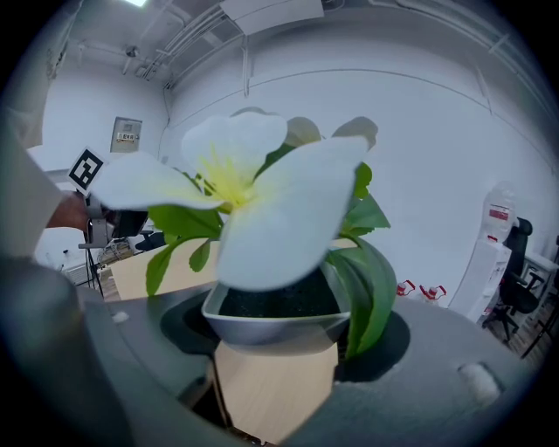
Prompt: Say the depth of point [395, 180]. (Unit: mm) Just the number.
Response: 700

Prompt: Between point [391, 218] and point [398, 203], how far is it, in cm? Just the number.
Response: 11.4

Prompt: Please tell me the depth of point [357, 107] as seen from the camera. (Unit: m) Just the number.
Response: 0.691

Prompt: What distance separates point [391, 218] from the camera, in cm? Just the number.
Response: 75.2

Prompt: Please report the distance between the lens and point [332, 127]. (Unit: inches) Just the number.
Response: 31.3

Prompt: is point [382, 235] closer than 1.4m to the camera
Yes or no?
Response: yes

